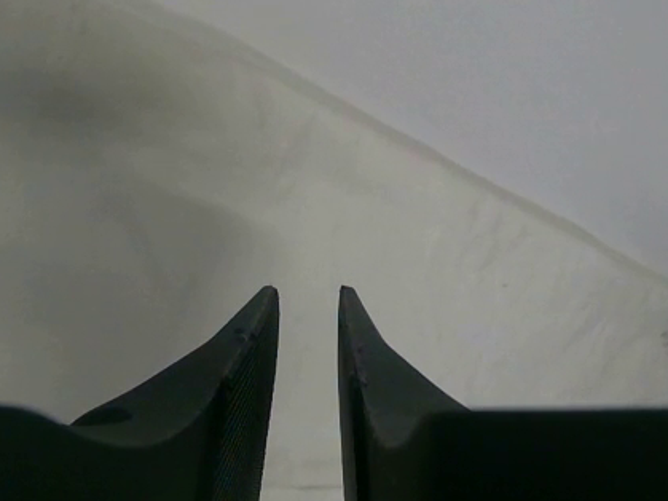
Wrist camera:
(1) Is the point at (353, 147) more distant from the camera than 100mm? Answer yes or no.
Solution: yes
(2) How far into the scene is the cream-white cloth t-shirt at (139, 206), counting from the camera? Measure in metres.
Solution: It's roughly 0.19m from the lens.
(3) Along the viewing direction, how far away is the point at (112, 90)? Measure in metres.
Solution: Looks like 0.17m.
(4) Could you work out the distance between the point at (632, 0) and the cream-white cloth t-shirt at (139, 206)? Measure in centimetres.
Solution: approx 25cm
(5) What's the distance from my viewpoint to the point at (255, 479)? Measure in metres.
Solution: 0.12m or so.
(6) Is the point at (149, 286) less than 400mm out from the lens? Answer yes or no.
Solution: yes
